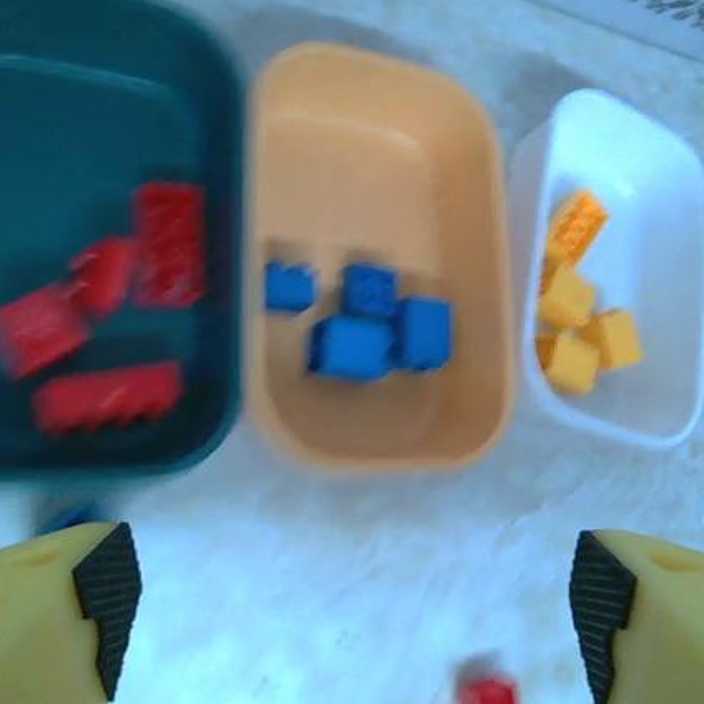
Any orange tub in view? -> yes
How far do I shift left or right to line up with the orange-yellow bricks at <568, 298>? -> right 152 mm
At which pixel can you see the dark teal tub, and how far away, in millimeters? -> <30, 133>, 358 mm
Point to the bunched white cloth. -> bunched white cloth not visible
